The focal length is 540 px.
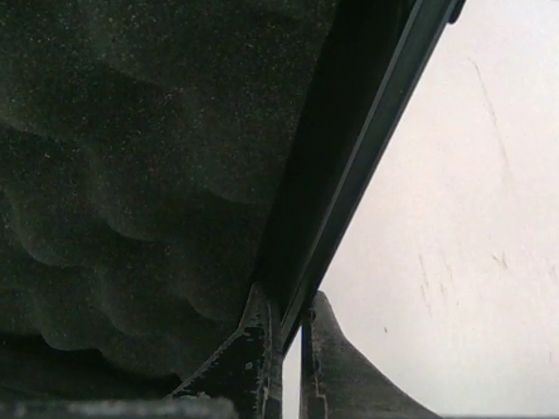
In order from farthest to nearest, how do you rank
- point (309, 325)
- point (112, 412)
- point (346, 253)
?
1. point (346, 253)
2. point (309, 325)
3. point (112, 412)

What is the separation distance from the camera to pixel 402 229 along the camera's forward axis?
33.0 centimetres

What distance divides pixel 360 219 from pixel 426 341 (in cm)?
8.2

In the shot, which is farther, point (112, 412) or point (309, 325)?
point (309, 325)

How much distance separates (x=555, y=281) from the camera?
0.331m

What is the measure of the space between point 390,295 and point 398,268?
0.018 meters

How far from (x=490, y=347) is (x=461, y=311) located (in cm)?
2.6

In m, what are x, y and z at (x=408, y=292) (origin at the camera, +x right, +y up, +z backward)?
(0.075, -0.048, -0.309)

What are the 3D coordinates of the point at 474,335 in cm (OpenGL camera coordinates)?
(11.1, -7.2, -30.2)

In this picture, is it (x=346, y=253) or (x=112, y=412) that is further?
(x=346, y=253)

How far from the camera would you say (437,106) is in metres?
0.390

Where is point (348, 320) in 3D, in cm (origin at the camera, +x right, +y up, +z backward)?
(3.8, -6.1, -29.4)

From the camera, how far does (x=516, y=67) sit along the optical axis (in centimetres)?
42.8

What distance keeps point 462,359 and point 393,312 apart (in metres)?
0.046

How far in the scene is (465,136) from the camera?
1.245 ft

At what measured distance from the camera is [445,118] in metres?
0.385

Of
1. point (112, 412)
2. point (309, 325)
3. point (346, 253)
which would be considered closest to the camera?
point (112, 412)

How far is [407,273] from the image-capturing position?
31.5 cm

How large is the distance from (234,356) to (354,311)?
0.693ft

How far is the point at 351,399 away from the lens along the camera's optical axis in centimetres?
7.5

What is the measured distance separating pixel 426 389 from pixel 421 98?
20.8cm

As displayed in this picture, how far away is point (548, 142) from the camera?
392 mm
